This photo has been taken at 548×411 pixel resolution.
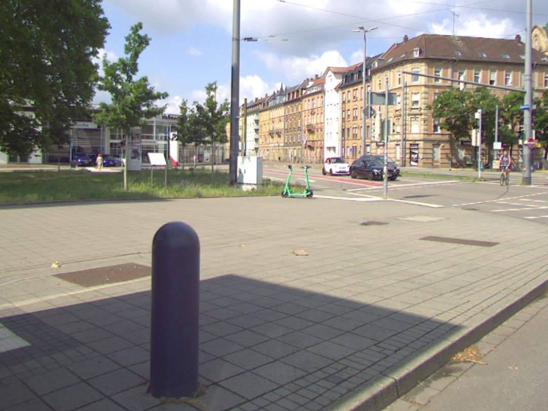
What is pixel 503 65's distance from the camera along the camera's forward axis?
77.9 m

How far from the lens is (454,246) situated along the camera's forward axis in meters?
8.98

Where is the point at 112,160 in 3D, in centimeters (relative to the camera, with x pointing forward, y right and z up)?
(5971, -1993, 531)

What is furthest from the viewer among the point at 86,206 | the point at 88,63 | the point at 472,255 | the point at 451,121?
the point at 451,121

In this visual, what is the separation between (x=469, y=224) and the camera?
12428mm

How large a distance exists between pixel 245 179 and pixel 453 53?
6360 cm

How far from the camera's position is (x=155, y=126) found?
70.0m

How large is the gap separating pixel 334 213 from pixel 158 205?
15.7ft

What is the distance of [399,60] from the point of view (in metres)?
76.8

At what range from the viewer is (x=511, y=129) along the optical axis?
70.5m

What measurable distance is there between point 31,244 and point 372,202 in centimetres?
1242

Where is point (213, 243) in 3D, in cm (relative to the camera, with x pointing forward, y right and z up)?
(878, -108, -64)

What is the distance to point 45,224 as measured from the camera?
9.49m

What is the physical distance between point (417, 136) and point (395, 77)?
10.0m

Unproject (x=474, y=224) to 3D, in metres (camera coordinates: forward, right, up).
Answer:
(12.46, 4.60, -0.40)

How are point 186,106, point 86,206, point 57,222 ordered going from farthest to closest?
point 186,106, point 86,206, point 57,222

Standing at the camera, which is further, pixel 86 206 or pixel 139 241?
pixel 86 206

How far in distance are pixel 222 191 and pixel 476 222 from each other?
8322 mm

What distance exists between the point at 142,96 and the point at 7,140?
25.2 m

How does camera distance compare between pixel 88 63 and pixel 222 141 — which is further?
pixel 88 63

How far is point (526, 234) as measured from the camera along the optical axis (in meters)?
10.7

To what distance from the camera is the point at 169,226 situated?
10224 millimetres

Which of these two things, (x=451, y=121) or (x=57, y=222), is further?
(x=451, y=121)
